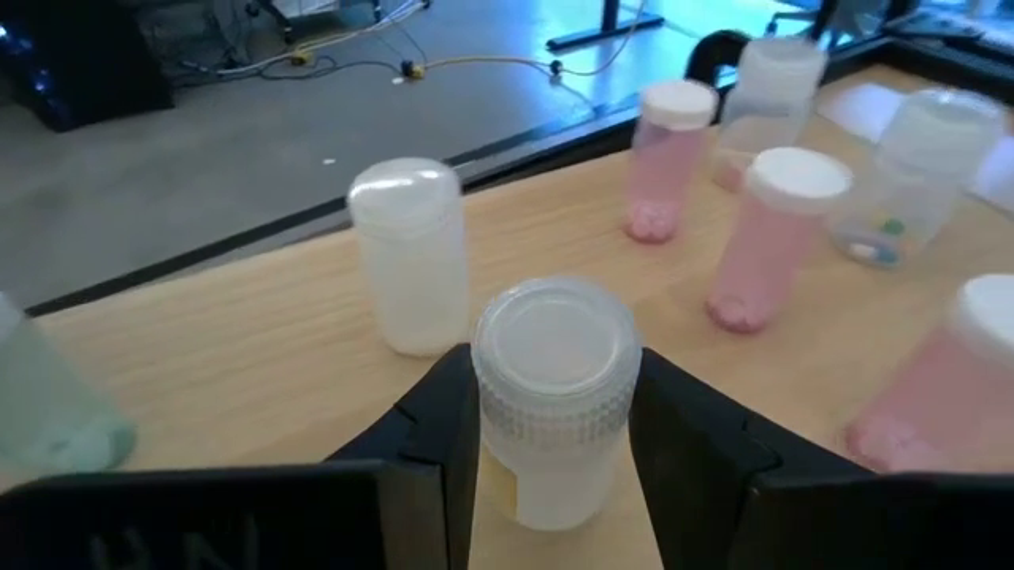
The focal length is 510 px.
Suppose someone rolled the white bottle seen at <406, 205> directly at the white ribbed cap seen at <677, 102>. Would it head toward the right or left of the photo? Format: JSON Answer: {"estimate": "right"}
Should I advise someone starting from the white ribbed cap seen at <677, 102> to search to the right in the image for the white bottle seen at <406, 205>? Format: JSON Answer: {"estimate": "no"}
